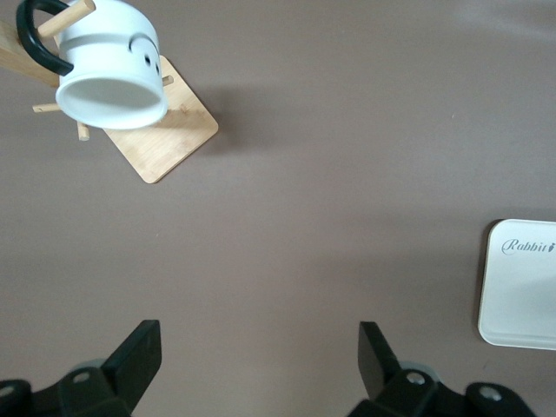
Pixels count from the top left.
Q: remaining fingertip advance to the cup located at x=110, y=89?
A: 160 mm
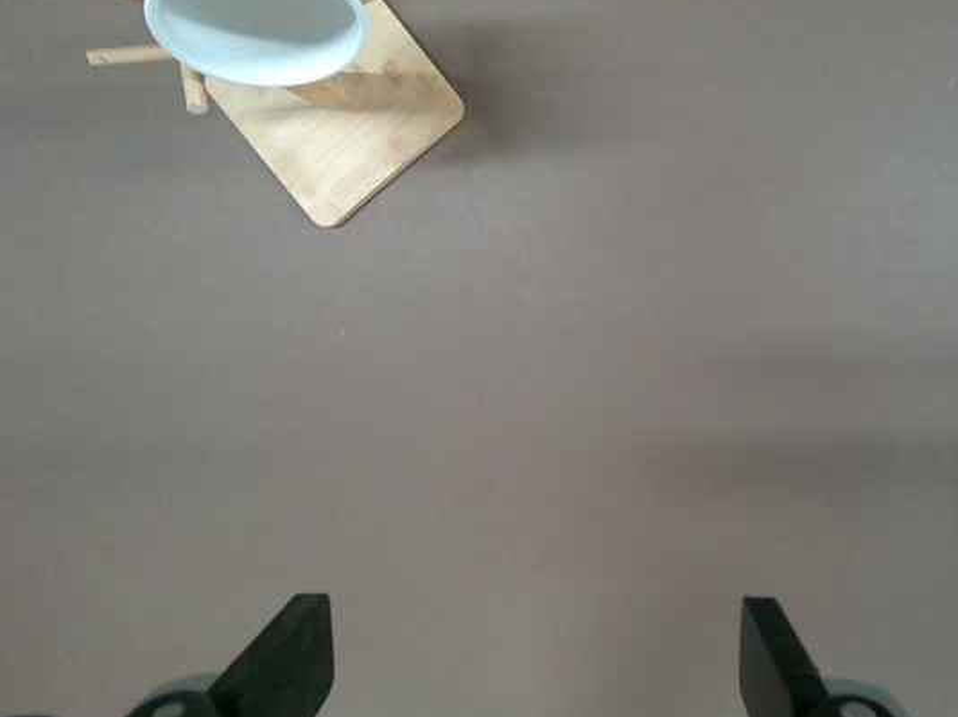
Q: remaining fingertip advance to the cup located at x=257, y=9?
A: 178 mm
